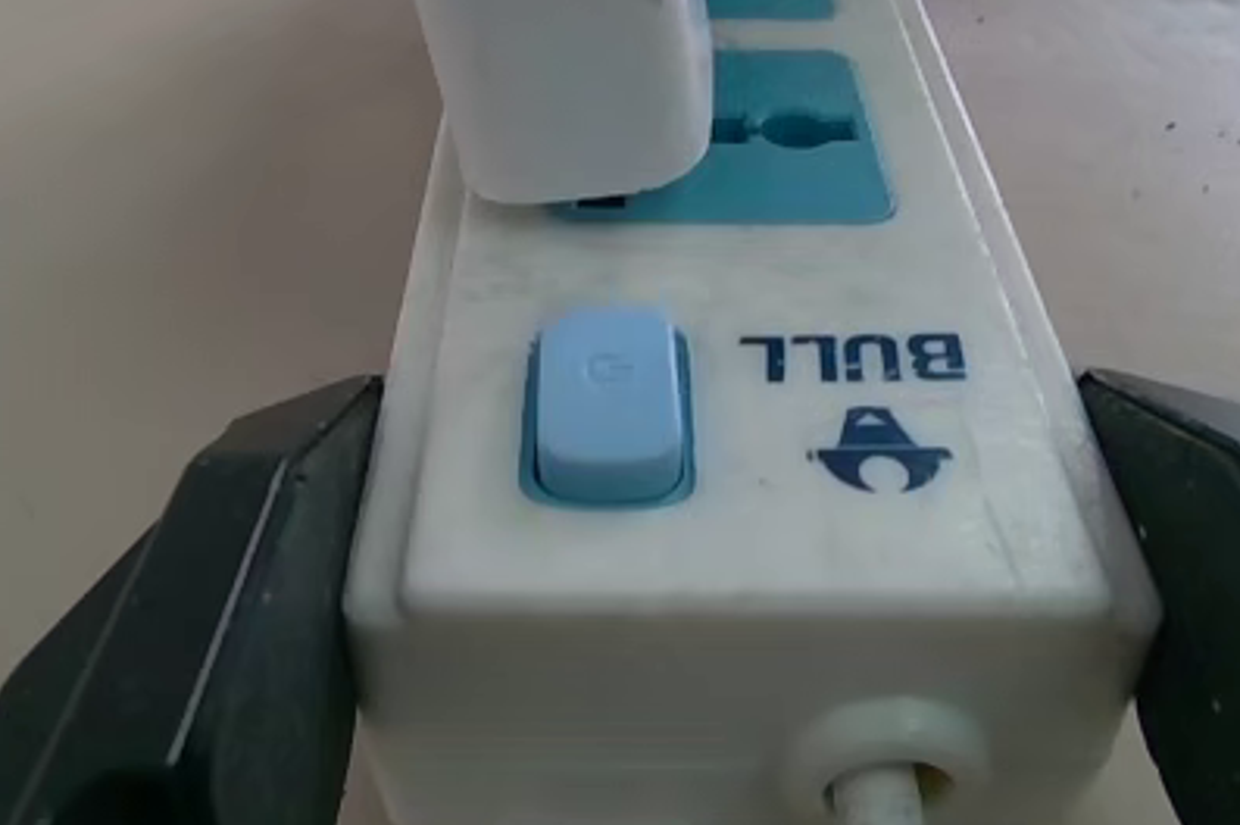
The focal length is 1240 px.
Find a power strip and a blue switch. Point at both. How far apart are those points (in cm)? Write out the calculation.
Power strip: pixel (857, 510), depth ≈ 9.0 cm
Blue switch: pixel (601, 407), depth ≈ 9.4 cm
Gap in the image plane ≈ 2.0 cm
Depth gap = 9.4 - 9.0 = 0.4 cm
Distance = √(gap in the image plane² + depth gap²) = √(2.0² + 0.4²) = 2.0 cm
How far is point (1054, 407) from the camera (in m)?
0.098
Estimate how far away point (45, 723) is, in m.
0.063
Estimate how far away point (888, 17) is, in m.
0.149
